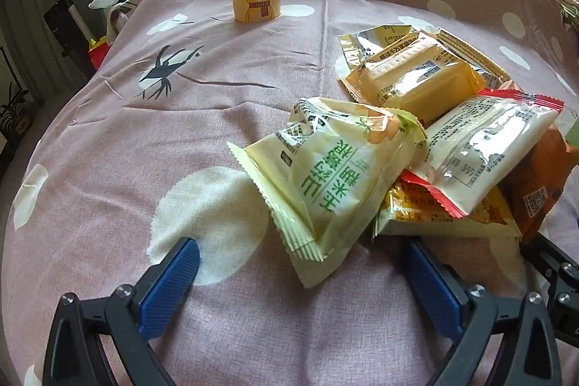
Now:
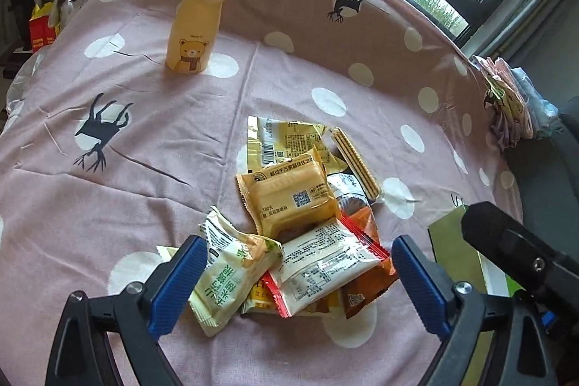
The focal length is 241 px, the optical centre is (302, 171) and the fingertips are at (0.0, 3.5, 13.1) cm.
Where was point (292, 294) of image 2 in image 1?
[458, 182]
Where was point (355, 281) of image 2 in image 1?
[533, 156]
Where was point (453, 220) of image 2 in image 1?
out of view
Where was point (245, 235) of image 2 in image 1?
[365, 107]
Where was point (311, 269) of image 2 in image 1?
[475, 137]
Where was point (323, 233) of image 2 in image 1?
[470, 105]
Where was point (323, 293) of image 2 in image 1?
[505, 166]
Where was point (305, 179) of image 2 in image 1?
[425, 50]
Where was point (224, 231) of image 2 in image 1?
[330, 110]
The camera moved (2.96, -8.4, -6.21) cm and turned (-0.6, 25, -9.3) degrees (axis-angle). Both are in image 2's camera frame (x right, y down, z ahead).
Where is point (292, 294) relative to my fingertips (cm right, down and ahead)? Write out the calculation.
Same point in image 1: (458, 182)
Lens distortion: too large to triangulate
Depth by eye ≈ 16.8 cm
Right of the camera ≈ -0.8 cm
Down from the camera ≈ 9.4 cm
Offset = (right, down, depth) - fingertips = (-0.8, 9.4, 16.8) - (0.0, 3.5, 13.1) = (-0.8, 5.9, 3.7) cm
Between the fingers? no
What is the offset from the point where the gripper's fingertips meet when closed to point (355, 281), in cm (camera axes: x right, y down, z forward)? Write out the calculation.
Same point in image 1: (533, 156)
Lens distortion: significant, but it mostly cancels in the depth
With the camera's turn undone = (533, 156) rotated by (0.6, -25, 9.3) degrees = (384, 179)
Disparity in y = 179 - 281 = -102 px
Pixels from centre = 179 - 171 = 8 px
Depth = (focal length × move down - pixels from centre × move ahead) / disparity = (241 × (-8.4) - 8 × (-6.21)) / (-102) = (-2024.4 - (-49.68)) / (-102) = -1974.72 / (-102) = 19.4 cm
Right of the camera ≈ 4.6 cm
Down from the camera ≈ 9.6 cm
Offset = (right, down, depth) - fingertips = (4.6, 9.6, 19.4) - (0.0, 3.5, 13.1) = (4.6, 6.1, 6.3) cm
Between the fingers? no
